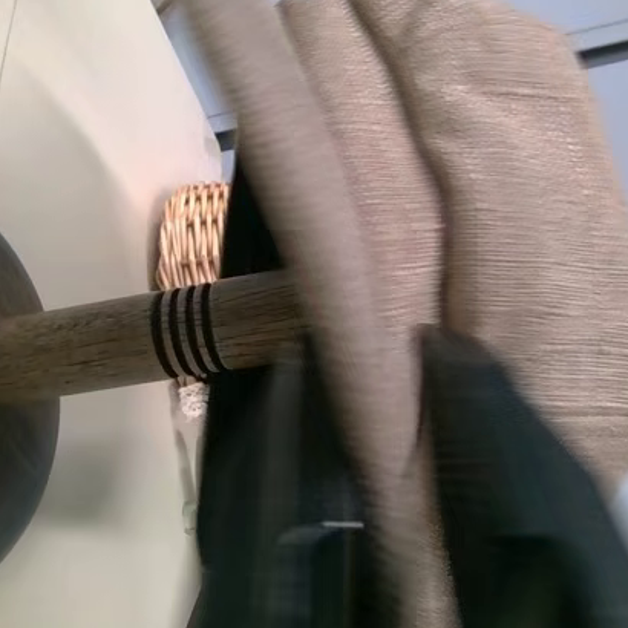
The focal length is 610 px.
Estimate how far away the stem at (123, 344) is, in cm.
14.7
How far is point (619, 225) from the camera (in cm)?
11.2
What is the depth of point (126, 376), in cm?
14.3
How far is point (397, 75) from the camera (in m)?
0.125
